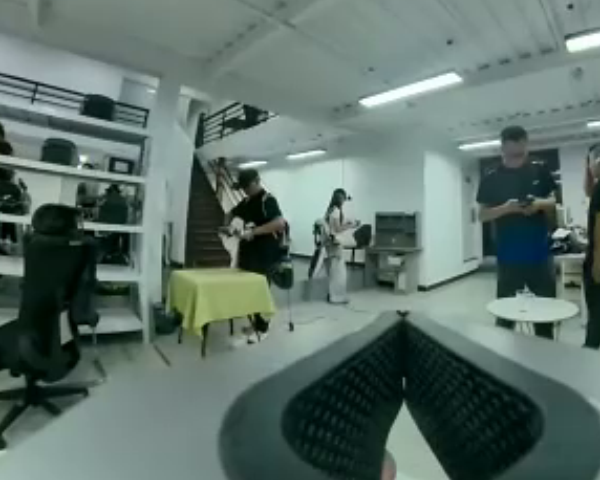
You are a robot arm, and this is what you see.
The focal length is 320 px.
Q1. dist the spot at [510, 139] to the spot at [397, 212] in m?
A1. ~3.59 meters

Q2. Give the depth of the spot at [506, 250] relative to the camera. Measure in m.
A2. 1.78 meters, roughly.

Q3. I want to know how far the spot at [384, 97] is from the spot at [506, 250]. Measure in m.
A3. approx 2.03 meters

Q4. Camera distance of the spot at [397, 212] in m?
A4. I'd estimate 5.16 meters.

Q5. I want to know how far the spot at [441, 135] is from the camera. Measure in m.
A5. Close to 4.96 meters.

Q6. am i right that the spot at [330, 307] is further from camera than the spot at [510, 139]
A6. yes

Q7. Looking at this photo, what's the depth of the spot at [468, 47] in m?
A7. Close to 2.43 meters.

